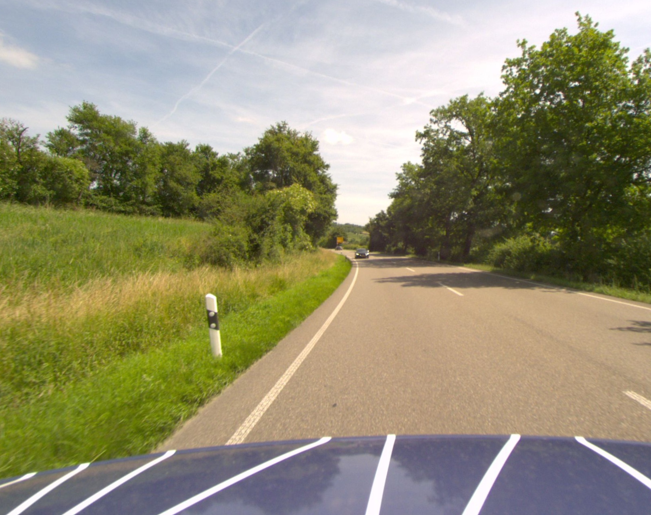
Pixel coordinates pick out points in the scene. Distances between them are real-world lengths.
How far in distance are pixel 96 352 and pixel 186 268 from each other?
33.4ft

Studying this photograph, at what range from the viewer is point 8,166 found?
2752 centimetres

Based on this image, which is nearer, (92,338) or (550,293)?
(92,338)

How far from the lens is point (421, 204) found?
109ft

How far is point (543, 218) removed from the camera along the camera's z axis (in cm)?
1638

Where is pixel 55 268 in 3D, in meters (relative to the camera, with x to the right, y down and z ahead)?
(-6.67, 0.27, 10.80)

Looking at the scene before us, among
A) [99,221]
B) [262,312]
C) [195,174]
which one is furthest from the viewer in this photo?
[195,174]

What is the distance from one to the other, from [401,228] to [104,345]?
54.8 m

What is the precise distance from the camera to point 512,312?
8.23m

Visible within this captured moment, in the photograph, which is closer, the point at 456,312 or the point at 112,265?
the point at 456,312

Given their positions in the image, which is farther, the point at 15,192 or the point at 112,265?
the point at 15,192

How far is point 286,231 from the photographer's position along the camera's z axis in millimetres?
27585

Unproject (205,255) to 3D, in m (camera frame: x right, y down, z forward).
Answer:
(-4.96, -0.11, 17.15)

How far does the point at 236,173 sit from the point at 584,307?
5265cm

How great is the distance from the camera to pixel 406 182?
42.3 meters

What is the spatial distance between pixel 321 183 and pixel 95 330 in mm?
37168

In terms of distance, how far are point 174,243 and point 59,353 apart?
11.8m

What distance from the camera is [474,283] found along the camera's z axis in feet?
49.8

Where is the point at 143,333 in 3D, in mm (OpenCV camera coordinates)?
(-2907, 1265, 6812)

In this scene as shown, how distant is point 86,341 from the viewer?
243 inches

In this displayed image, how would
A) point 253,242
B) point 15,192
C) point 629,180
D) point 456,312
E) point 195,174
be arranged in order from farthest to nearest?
point 195,174 > point 15,192 > point 253,242 > point 629,180 > point 456,312

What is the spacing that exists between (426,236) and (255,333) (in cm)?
4850

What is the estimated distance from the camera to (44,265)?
9.50m
